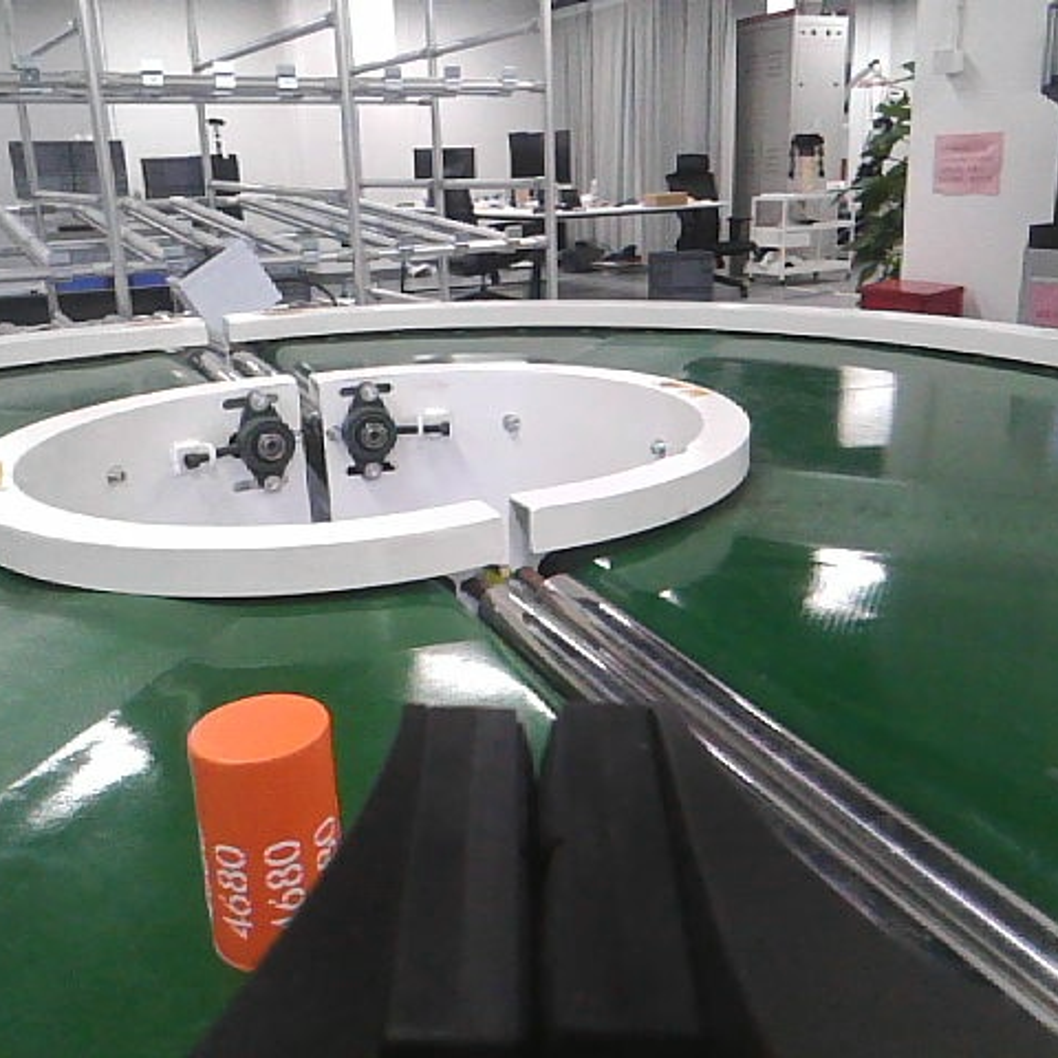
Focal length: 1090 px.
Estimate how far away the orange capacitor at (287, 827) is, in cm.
33.4
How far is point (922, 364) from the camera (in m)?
1.30
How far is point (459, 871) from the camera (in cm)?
8.9
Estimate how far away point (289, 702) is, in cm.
36.6
